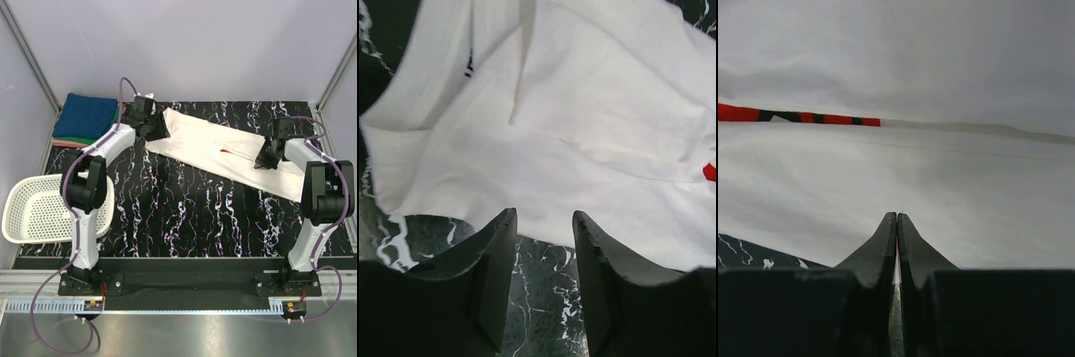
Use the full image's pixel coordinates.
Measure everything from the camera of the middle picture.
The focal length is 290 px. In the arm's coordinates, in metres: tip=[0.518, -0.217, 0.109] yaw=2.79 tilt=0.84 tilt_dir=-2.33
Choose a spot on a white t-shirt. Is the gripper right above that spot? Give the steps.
White t-shirt: at (592, 120)
Going straight down, the gripper lands at: (504, 196)
Offset right in the picture ≈ 0.072 m
Offset up in the picture ≈ 0.059 m
Picture right, in the arm's axes = (cos(yaw), sin(yaw)) = (cos(2.79), sin(2.79)) = (-0.939, 0.344)
Picture up, in the arm's axes = (-sin(yaw), cos(yaw)) = (-0.344, -0.939)
Move = offset right × picture right + offset up × picture up = 0.072 × (-0.939, 0.344) + 0.059 × (-0.344, -0.939) = (-0.088, -0.031) m
Goal = tip + move = (0.518, -0.217) + (-0.088, -0.031) = (0.430, -0.248) m
Distance to move = √((-0.088)² + (-0.031)²) = 0.093 m
Lined up (within 0.02 m)? 0.093 ≥ 0.02, so no
